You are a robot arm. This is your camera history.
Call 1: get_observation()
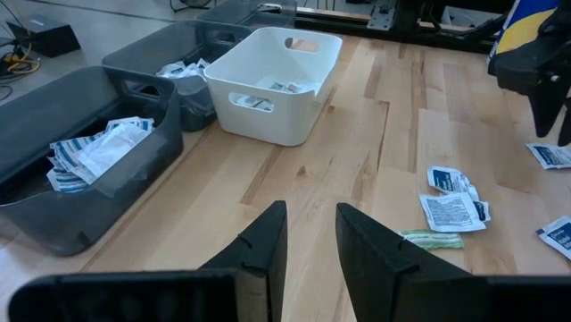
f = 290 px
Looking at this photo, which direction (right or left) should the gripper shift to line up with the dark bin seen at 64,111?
Left
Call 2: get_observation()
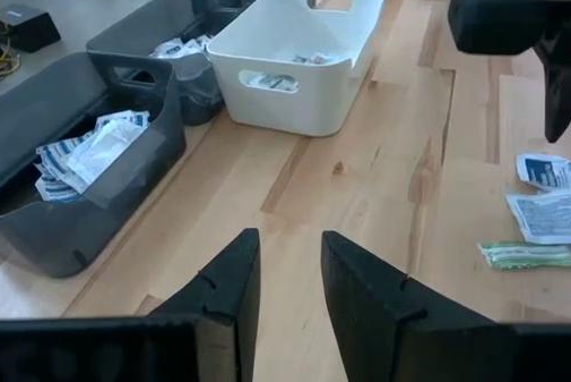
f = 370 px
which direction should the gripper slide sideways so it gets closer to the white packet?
Right
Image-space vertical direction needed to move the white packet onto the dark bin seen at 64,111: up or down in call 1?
Up
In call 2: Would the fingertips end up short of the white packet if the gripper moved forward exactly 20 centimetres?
Nope
